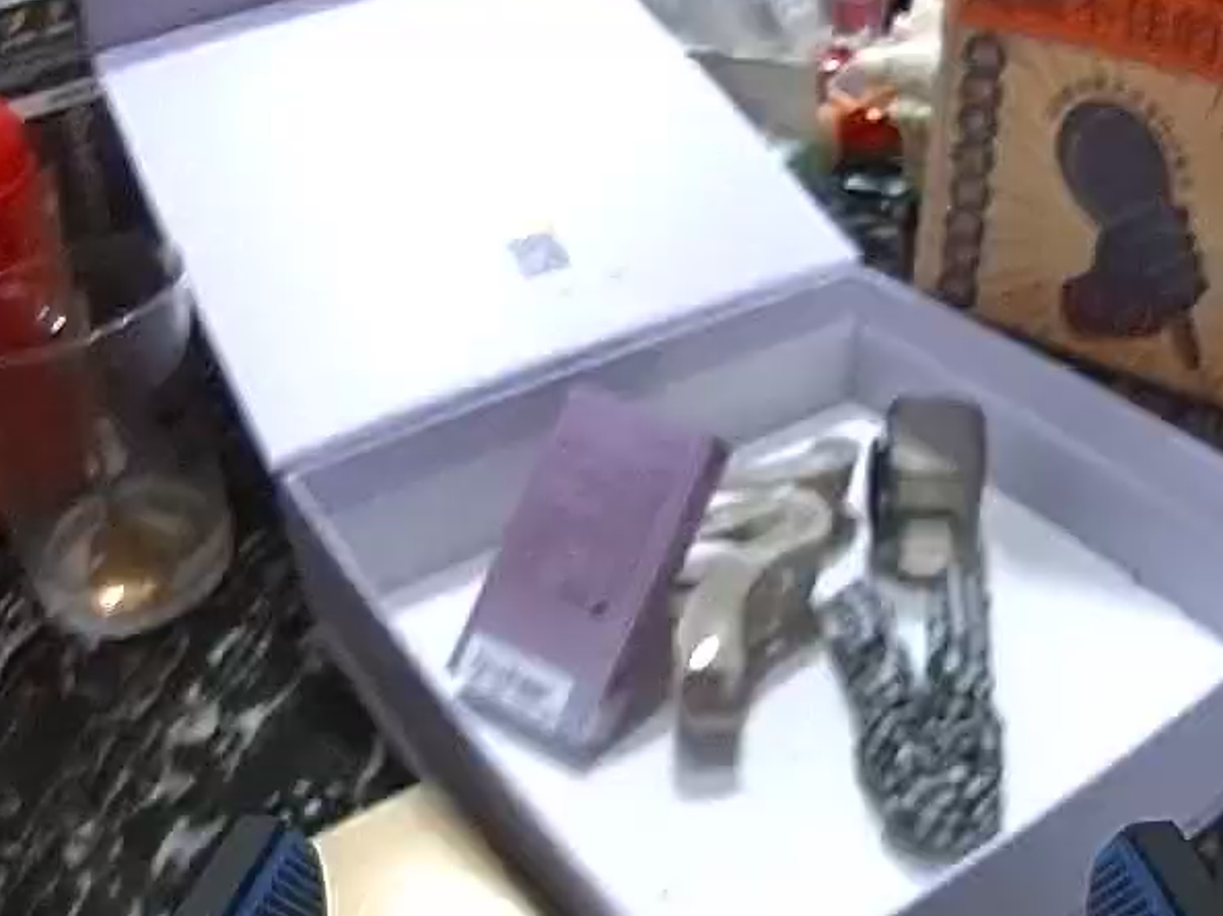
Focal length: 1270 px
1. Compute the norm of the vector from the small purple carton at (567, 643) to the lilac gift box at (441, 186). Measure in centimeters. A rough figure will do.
approx. 18 centimeters
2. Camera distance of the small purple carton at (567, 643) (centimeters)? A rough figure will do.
approx. 34 centimeters
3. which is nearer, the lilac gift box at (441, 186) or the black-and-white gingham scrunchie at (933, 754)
the black-and-white gingham scrunchie
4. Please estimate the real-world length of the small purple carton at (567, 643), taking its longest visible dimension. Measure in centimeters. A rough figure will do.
approx. 9 centimeters
